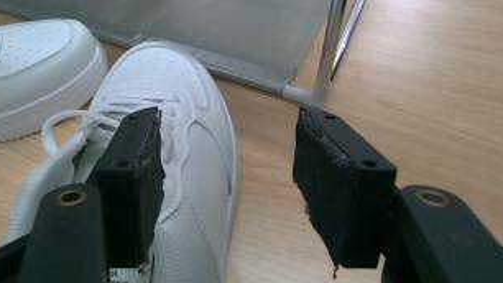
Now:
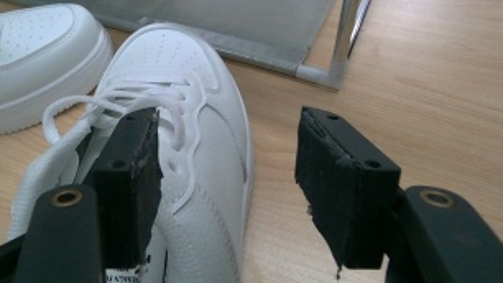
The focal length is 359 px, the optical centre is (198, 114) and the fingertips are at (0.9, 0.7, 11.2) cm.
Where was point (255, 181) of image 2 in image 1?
[240, 195]
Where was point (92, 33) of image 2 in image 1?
[89, 48]
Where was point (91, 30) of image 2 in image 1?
[87, 45]
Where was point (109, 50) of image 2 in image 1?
[104, 64]
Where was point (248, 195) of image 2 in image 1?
[232, 208]
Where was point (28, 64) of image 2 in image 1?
[26, 76]
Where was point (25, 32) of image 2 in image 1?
[24, 45]
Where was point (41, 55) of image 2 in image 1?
[39, 67]
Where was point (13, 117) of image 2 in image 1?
[9, 126]
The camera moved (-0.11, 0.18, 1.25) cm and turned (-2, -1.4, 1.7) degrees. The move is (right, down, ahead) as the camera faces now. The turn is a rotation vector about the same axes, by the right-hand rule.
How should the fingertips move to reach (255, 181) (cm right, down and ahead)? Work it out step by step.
In image 1: (240, 195)
Lens distortion: small
Corrected for the turn = (240, 195) rotated by (2, 1.4, -1.7) degrees = (251, 181)
Shift in x = 251 - 255 = -4 px, too small to triangulate
Depth: about 23.5 cm
Right of the camera = (x - centre x) * depth / focal length = (255 - 198) * 23.5 / 359 = 3.7 cm
Down from the camera = (y - centre y) * depth / focal length = (181 - 114) * 23.5 / 359 = 4.4 cm
From the fingertips = (right, down, depth) - fingertips = (3.7, 4.4, 23.5) - (0.9, 0.7, 11.2) = (2.8, 3.7, 12.3) cm
Would the fingertips close on that exact spot? no
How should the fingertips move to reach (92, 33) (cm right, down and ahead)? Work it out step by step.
In image 1: (89, 48)
Lens distortion: small
Corrected for the turn = (89, 48) rotated by (2, 1.4, -1.7) degrees = (96, 39)
Shift in y = 39 - 33 = 6 px, too small to triangulate
Depth: about 28.4 cm
Right of the camera = (x - centre x) * depth / focal length = (92 - 198) * 28.4 / 359 = -8.4 cm
Down from the camera = (y - centre y) * depth / focal length = (33 - 114) * 28.4 / 359 = -6.4 cm
From the fingertips = (right, down, depth) - fingertips = (-8.4, -6.4, 28.4) - (0.9, 0.7, 11.2) = (-9.3, -7.1, 17.2) cm
Would the fingertips close on that exact spot? no
